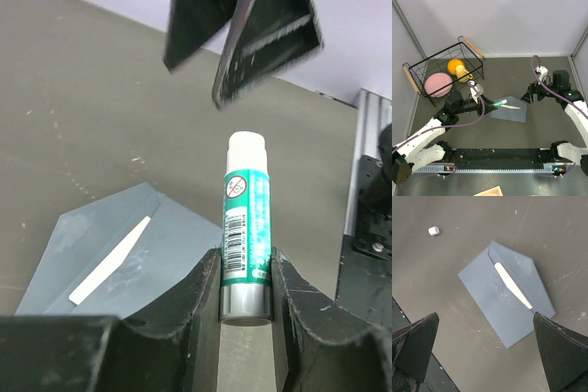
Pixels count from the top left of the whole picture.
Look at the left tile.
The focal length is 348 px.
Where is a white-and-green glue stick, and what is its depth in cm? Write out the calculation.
Position in the image: (247, 217)
Endpoints: (246, 131), (246, 325)
Span in the image = 325 - 131 = 194 px
Actual span ≈ 7.8 cm
Distance from the camera = focal length × actual span / span in the image = 348 × 7.8 / 194 = 14.0 cm
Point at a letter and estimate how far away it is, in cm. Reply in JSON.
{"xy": [113, 260], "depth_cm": 38.8}
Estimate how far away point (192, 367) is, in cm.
7.0
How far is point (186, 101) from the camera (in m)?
0.576
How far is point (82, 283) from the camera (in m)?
0.366
